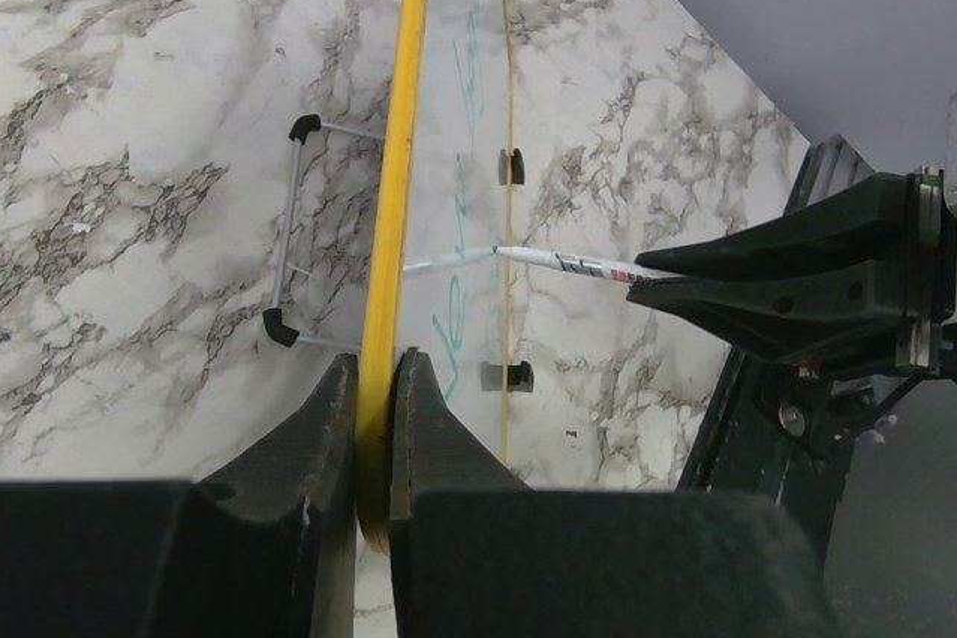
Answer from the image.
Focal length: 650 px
Would you need to slide right to line up with the white marker located at (623,271)?
yep
